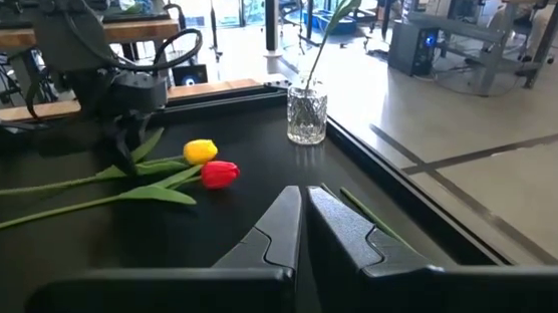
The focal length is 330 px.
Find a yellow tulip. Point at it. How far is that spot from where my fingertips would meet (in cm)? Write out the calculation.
Where the fingertips would meet: at (310, 203), depth ≈ 10.9 cm
Yellow tulip: at (201, 149), depth ≈ 44.5 cm
Forward = object depth - fingertip depth = 44.5 - 10.9 = 33.6 cm
Right of the fingertips ≈ -11.5 cm
Down from the fingertips ≈ -1.5 cm
Total distance = √(forward² + right² + down²) = √(33.6² + (-11.5)² + (-1.5)²) = 35.5 cm
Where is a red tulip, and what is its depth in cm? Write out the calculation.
Position in the image: (221, 172)
Opposite edges: (201, 177), (238, 171)
Apparent size = √((238 - 201)² + (177 - 171)²) = 37 px
Actual size ≈ 4.8 cm
Depth = focal length × actual size / apparent size = 330 × 4.8 / 37 = 42.8 cm
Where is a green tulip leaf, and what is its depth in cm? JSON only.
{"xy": [150, 192], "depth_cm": 40.1}
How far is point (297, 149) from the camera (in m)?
0.51
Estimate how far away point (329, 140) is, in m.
0.54
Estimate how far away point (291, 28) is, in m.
4.92
